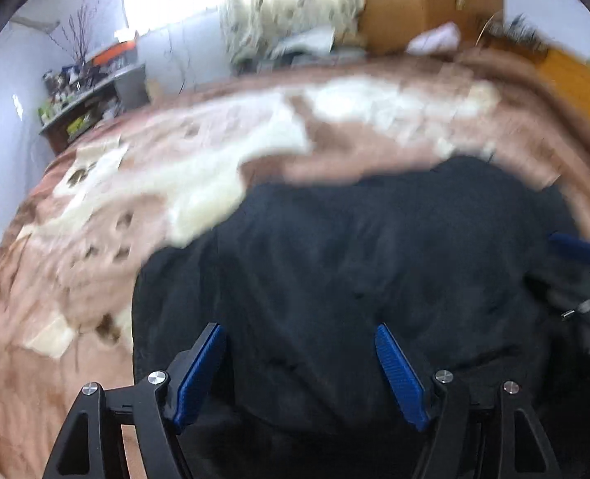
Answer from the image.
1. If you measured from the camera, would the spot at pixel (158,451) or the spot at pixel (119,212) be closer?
the spot at pixel (158,451)
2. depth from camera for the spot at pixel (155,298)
about 6.6 inches
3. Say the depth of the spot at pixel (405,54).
about 29.7 inches
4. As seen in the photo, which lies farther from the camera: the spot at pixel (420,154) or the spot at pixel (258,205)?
the spot at pixel (420,154)
